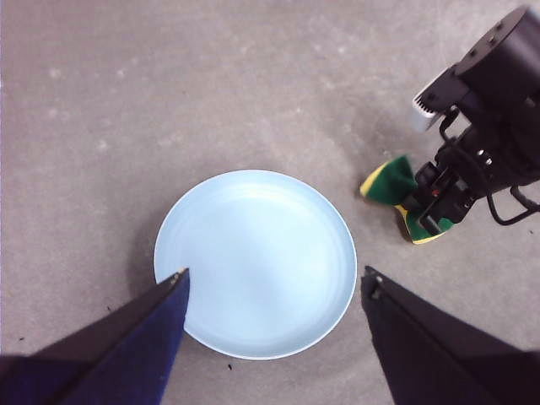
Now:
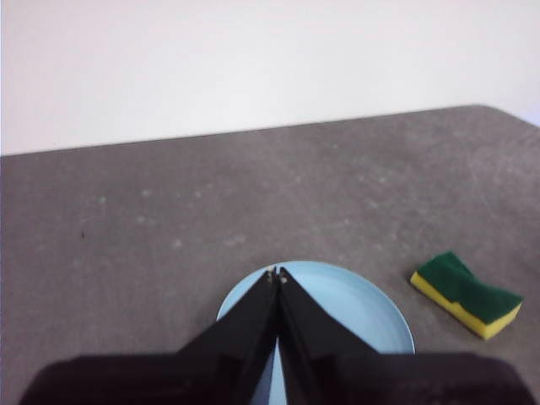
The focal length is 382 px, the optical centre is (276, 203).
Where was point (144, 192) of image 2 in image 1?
[53, 72]
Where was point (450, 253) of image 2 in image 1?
[401, 158]
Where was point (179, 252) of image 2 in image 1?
[106, 157]
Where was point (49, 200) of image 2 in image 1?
out of view
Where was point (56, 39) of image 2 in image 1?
out of view
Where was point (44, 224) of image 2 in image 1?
out of view
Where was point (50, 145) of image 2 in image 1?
out of view
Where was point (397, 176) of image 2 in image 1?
[359, 45]
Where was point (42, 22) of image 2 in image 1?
out of view
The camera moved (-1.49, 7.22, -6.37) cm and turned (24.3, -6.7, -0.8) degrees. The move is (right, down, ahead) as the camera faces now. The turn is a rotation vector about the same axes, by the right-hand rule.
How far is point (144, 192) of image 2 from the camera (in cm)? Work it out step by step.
Same point in image 1: (53, 72)
Lens distortion: small
With the camera's turn undone = (53, 72) rotated by (-24.3, 6.7, 0.8) degrees = (119, 239)
Parallax in y = 239 − 192 = 47 px
Pixels from centre = 239 − 203 = 36 px
Depth = (focal length × move down − pixels from centre × move ahead) / parallax = (382 × 7.22 − 36 × (-6.37)) / 47 = (2758.04 − (-229.32)) / 47 = 2987.36 / 47 = 63.6 cm
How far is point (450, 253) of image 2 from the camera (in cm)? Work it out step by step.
Same point in image 1: (401, 158)
Lens distortion: small
With the camera's turn undone = (401, 158) rotated by (-24.3, 6.7, 0.8) degrees = (460, 328)
Parallax in y = 328 − 253 = 75 px
Pixels from centre = 328 − 203 = 125 px
Depth = (focal length × move down − pixels from centre × move ahead) / parallax = (382 × 7.22 − 125 × (-6.37)) / 75 = (2758.04 − (-796.25)) / 75 = 3554.29 / 75 = 47.4 cm
